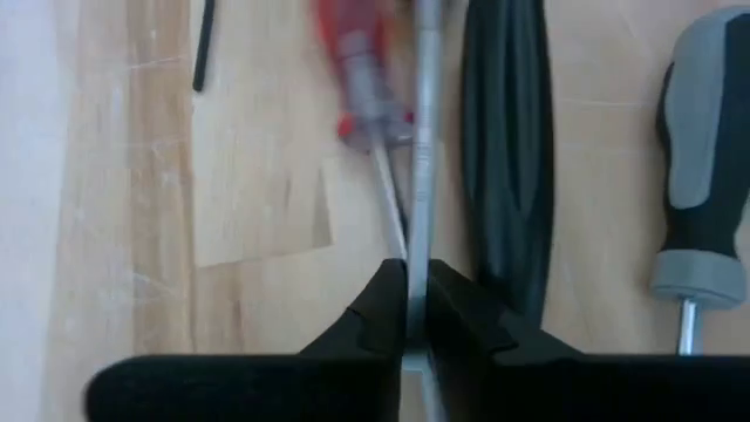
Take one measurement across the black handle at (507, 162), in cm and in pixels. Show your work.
Real span: about 2.7 cm
Edges: (463, 162), (553, 162)
Span in the image = 553 - 463 = 90 px
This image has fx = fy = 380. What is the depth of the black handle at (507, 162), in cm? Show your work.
Distance = focal length * real span / span in the image = 380 * 2.7 / 90 = 11.4 cm
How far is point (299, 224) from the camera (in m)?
0.138
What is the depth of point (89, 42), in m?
0.157
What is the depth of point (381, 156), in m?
0.133
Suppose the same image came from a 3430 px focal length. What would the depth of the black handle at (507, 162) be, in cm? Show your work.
Distance = focal length * real span / span in the image = 3430 * 2.7 / 90 = 102.9 cm
